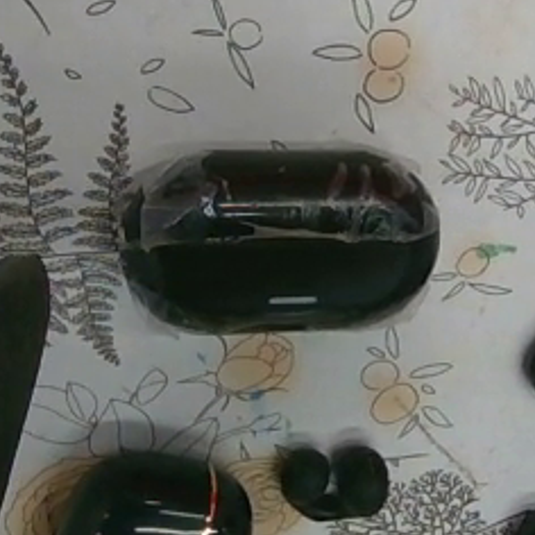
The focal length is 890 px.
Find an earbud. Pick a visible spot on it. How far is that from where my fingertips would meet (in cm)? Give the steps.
Where the fingertips would meet: at (305, 283), depth ≈ 14.9 cm
Earbud: at (343, 486), depth ≈ 21.9 cm
Forward = object depth - fingertip depth = 21.9 - 14.9 = 7.0 cm
Right of the fingertips ≈ 0.9 cm
Down from the fingertips ≈ 5.9 cm
Distance = sqrt(forward^2 + right^2 + down^2) = sqrt(7.0^2 + 0.9^2 + 5.9^2) = 9.2 cm
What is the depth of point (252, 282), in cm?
17.7
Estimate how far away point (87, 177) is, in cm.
18.7
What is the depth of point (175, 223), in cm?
17.0
